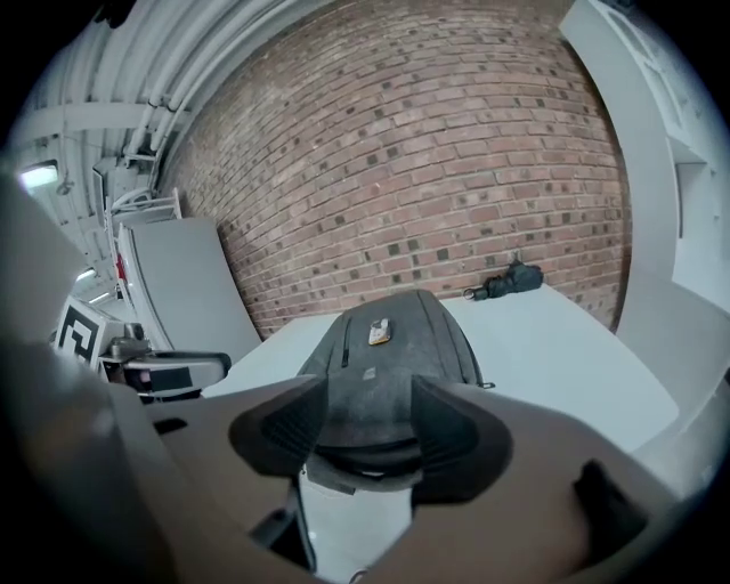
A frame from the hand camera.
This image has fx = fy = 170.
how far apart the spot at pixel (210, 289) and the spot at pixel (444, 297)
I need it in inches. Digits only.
48.2
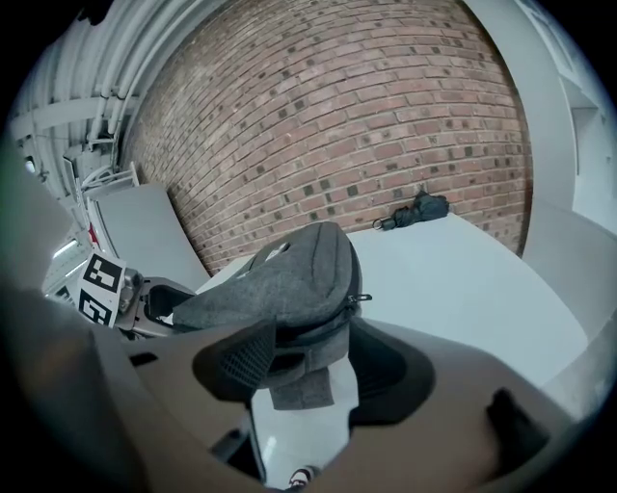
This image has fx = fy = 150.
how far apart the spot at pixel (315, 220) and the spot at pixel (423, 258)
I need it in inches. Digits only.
18.4
